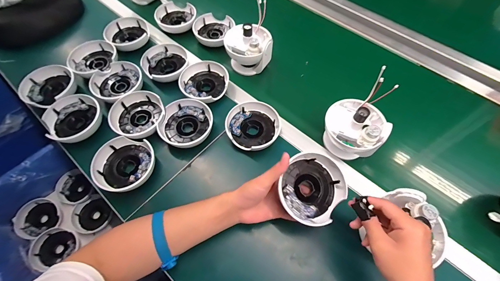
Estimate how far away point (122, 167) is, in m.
0.47
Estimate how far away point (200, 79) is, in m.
0.58
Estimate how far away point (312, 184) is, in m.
0.38
